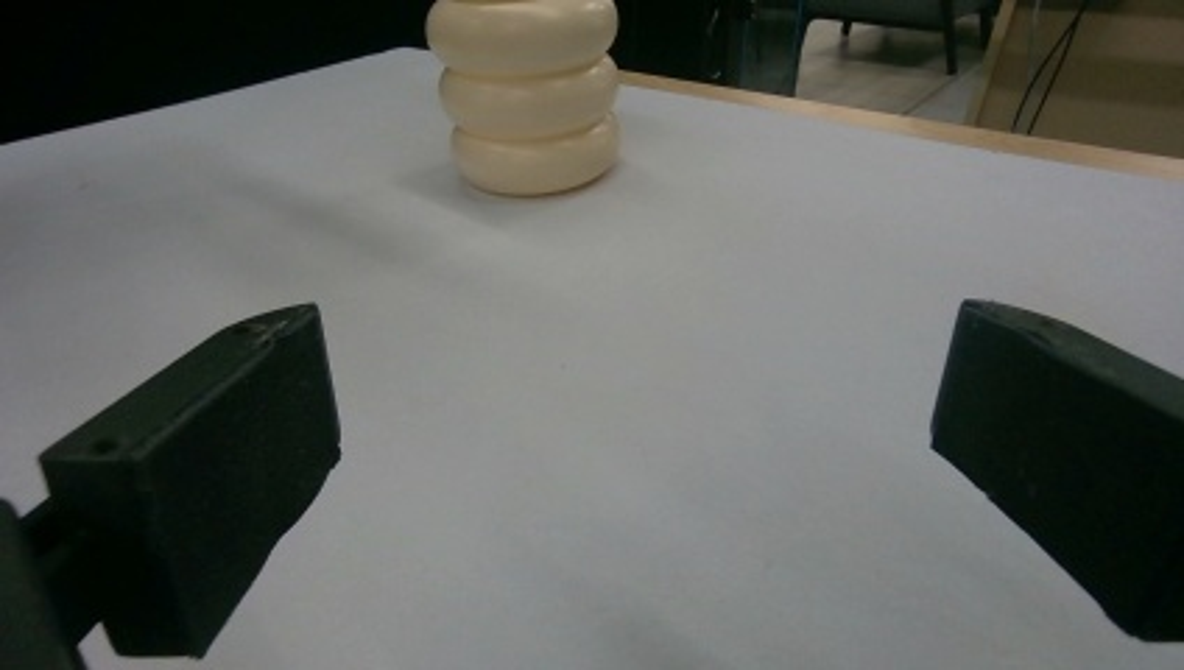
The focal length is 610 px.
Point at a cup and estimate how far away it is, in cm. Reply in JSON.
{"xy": [526, 96], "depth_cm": 31.1}
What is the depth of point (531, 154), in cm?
32.9
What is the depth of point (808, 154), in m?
0.374
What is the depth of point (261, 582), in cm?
16.2
